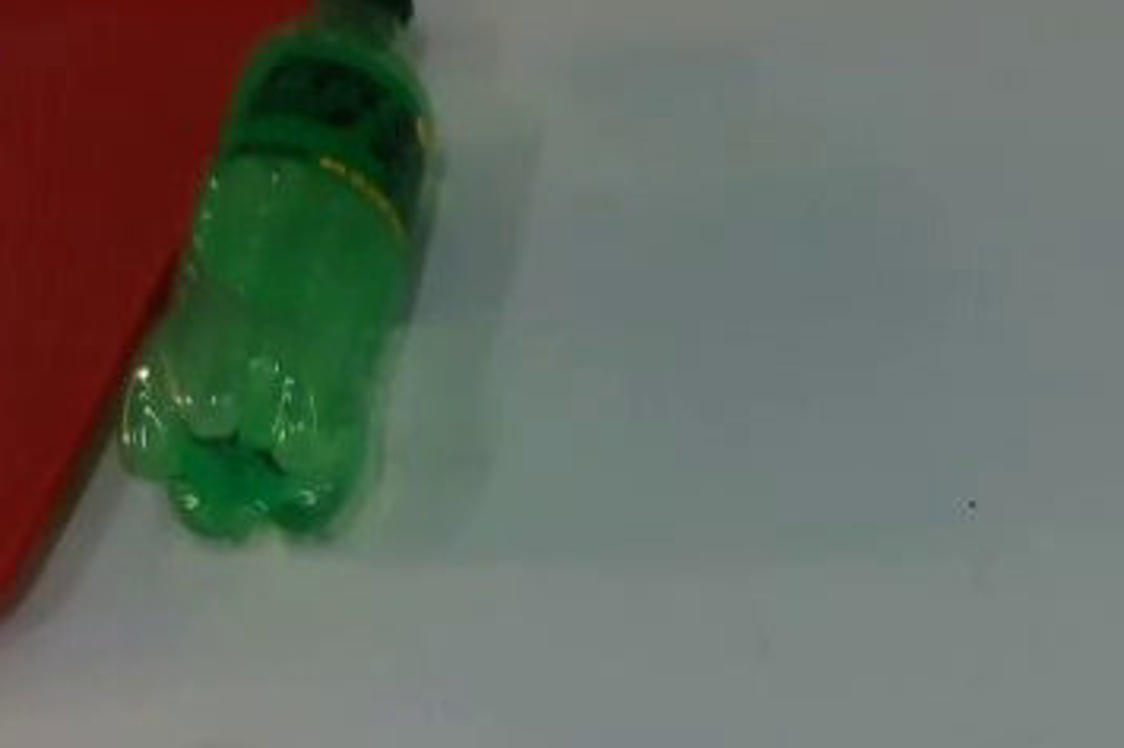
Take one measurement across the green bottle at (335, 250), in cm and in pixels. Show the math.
Actual size: about 6.2 cm
Edges: (196, 215), (411, 269)
Size in pixels = sqrt((411 - 196)^2 + (269 - 215)^2) = 222 px
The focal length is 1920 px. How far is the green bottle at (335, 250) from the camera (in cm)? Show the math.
Distance = focal length * actual size / size in pixels = 1920 * 6.2 / 222 = 53.6 cm
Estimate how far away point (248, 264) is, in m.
0.528
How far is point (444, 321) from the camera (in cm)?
59.2
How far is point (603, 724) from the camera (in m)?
0.489
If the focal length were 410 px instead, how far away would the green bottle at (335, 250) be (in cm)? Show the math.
Distance = focal length * actual size / size in pixels = 410 * 6.2 / 222 = 11.5 cm
